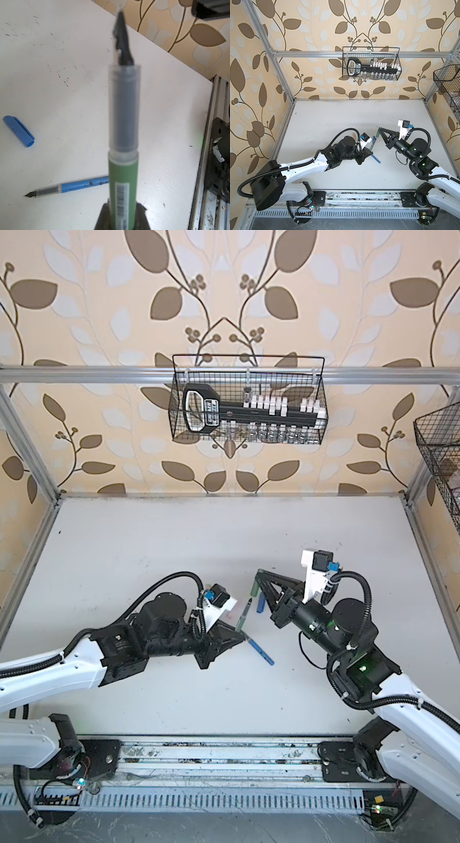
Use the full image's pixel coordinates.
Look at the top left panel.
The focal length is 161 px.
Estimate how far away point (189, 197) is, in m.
0.293
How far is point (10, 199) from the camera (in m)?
0.208
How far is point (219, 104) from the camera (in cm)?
48.0
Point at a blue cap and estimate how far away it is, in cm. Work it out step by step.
Pixel: (19, 130)
Edges: (7, 115), (32, 144)
Apparent size = sqrt((32 - 7)**2 + (144 - 115)**2) = 38 px
Real size ~ 6.1 cm
Depth = focal length * real size / apparent size = 161 * 6.1 / 38 = 25.8 cm
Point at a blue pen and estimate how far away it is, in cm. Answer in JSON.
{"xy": [72, 188], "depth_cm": 23.0}
